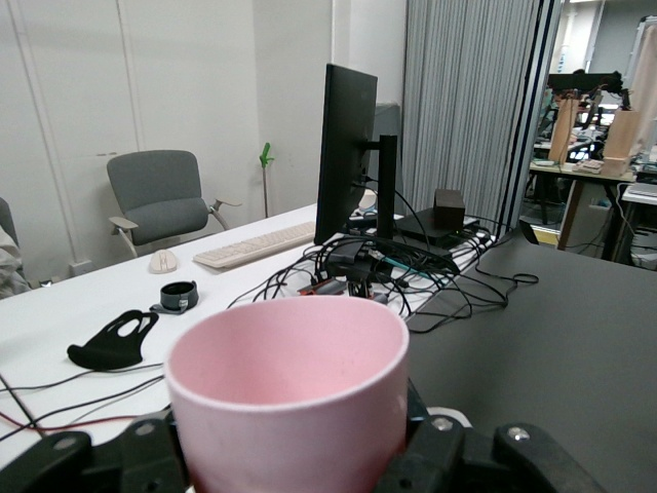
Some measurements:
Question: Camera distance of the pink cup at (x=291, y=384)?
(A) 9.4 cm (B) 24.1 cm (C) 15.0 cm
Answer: C

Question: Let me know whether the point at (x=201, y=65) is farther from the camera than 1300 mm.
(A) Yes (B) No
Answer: A

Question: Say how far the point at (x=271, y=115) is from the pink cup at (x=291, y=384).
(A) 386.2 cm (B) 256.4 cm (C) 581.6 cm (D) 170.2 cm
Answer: B

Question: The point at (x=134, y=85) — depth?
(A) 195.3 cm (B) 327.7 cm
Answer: A

